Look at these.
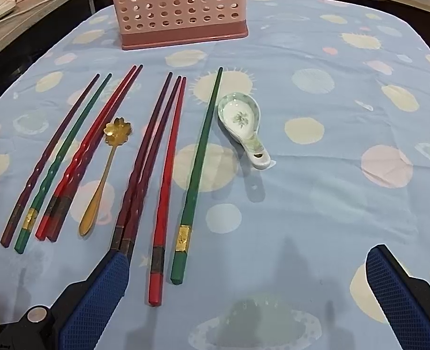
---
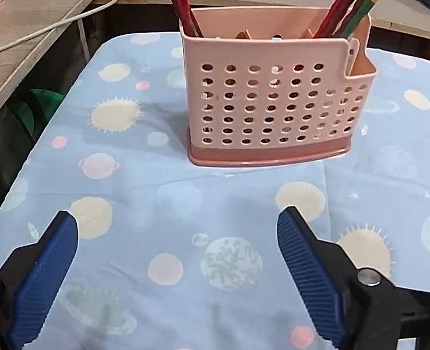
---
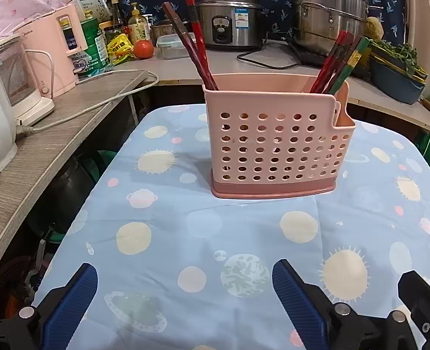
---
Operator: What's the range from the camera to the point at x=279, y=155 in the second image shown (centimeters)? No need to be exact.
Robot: 33
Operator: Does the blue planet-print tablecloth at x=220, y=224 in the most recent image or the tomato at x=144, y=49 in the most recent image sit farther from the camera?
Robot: tomato
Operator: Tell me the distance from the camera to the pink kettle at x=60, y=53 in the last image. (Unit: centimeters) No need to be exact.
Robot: 43
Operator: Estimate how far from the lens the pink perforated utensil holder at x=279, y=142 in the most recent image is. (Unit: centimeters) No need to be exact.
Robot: 24
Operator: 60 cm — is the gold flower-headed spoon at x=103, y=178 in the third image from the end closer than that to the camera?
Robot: yes
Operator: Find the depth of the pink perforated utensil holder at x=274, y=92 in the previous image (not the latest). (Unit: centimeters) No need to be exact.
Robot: 27
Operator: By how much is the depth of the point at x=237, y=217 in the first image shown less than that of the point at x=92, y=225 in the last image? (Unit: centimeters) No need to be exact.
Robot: 7
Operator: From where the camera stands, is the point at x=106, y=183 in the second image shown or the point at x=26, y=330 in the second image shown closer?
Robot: point at x=26, y=330 in the second image shown
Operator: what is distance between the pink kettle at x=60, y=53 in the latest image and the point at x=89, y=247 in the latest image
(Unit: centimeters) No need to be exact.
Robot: 52
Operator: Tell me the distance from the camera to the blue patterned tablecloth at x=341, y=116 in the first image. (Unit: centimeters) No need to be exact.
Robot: 25
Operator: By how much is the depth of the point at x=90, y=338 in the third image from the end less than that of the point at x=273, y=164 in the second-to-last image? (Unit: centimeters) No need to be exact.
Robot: 26
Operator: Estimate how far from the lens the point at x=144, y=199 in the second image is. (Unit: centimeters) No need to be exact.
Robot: 31
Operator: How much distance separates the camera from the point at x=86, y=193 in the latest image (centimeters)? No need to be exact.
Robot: 51
